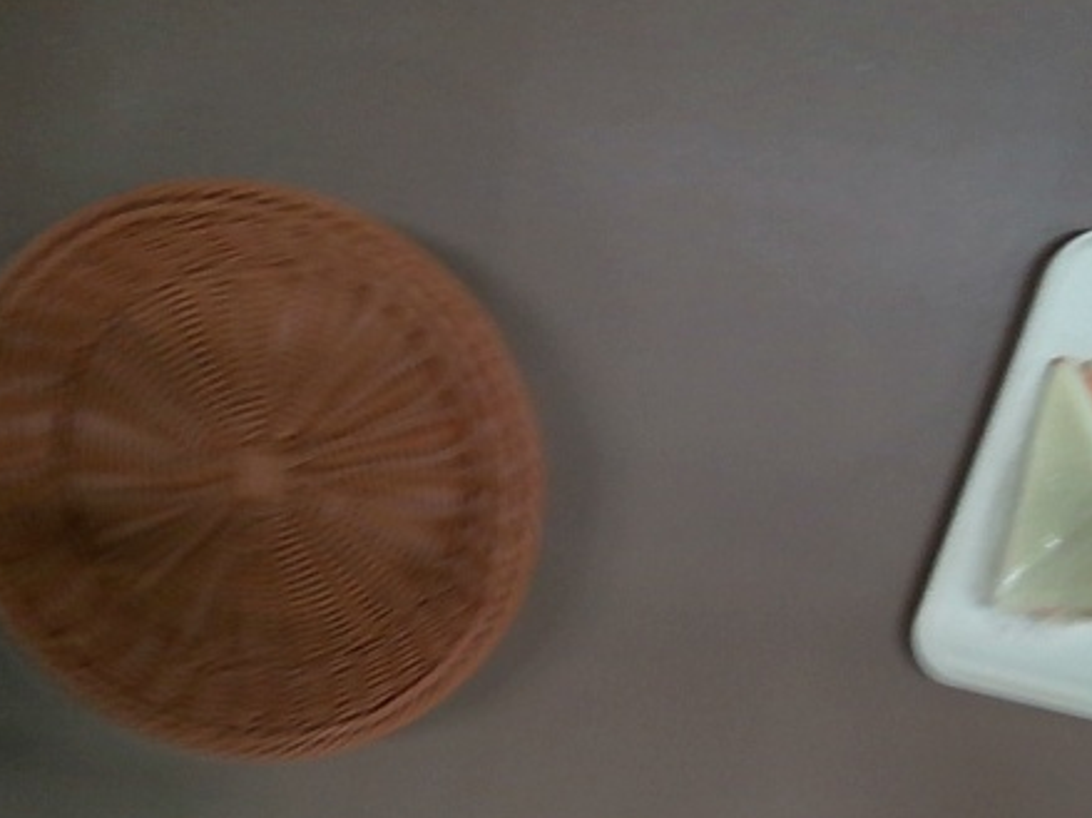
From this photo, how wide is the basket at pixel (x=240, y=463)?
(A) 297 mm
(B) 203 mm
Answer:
(A)
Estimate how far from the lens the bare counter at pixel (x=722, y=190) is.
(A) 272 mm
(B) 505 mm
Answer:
(B)
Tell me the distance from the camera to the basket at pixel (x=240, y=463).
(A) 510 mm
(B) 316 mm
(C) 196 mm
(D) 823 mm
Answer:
(A)
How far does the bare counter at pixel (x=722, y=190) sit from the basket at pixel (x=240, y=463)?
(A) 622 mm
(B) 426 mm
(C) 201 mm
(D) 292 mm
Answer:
(D)
